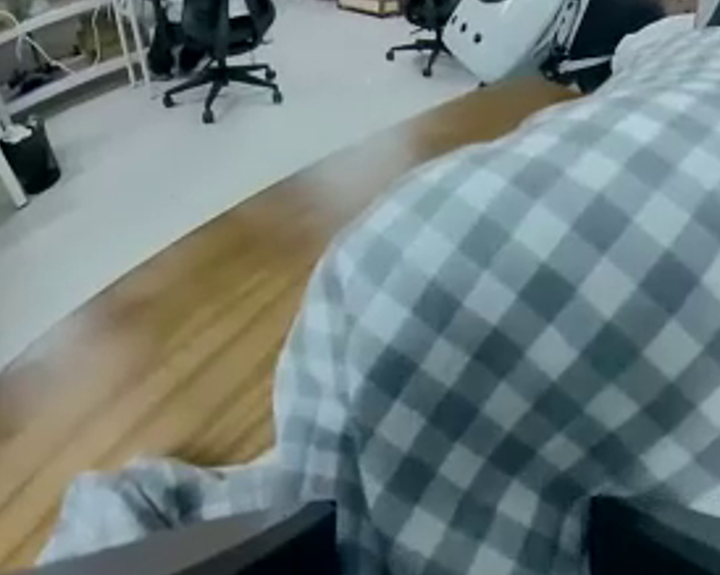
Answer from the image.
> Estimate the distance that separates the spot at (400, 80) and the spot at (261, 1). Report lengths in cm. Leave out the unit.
91.6
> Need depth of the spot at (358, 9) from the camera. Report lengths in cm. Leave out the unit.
340.2
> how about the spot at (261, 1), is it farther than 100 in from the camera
no
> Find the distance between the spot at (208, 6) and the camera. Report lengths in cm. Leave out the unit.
154.0
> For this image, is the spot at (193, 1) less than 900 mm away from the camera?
no
